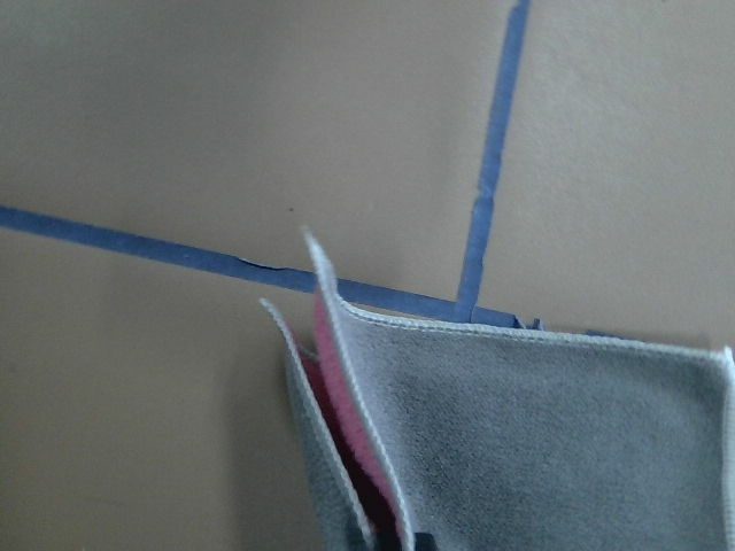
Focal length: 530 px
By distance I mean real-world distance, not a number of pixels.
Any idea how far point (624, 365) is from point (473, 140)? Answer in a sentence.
I get 13 cm.
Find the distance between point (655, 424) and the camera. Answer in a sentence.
It's 24 cm away.
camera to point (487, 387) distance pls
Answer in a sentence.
I'd estimate 24 cm.
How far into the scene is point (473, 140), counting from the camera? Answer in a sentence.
It's roughly 27 cm from the lens.
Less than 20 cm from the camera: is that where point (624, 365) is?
No
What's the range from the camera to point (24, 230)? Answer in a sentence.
The depth is 25 cm.
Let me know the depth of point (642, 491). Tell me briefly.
24 cm.
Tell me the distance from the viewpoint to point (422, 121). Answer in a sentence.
It's about 27 cm away.
